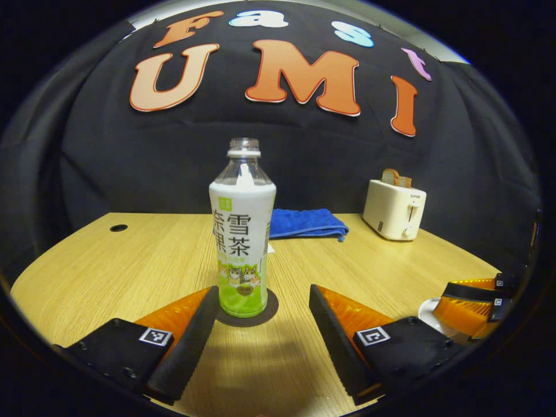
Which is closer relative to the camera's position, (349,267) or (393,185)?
(349,267)

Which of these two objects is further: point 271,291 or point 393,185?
point 393,185

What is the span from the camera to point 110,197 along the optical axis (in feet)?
1.452

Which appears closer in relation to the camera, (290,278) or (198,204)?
(290,278)

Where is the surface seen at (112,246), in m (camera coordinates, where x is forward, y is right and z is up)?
(0.283, -0.368, -0.096)

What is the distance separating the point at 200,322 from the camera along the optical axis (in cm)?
9.0

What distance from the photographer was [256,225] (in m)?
0.146

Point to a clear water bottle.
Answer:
(242, 249)

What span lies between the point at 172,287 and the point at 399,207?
1.795ft

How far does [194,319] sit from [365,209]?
0.639 metres

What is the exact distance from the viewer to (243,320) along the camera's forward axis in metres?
0.179

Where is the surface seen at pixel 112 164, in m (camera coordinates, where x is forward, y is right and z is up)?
(0.400, -0.524, 0.166)

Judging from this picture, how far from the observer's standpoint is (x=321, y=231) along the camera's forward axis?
460 mm

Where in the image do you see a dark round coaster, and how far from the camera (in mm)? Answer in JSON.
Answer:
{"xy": [271, 307], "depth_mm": 208}

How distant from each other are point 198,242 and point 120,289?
212mm

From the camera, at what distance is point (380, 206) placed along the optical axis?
0.503 meters

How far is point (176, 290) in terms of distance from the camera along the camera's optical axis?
0.216 m

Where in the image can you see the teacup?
(428, 310)

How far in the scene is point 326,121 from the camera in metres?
0.480

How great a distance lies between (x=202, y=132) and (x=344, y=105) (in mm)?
426
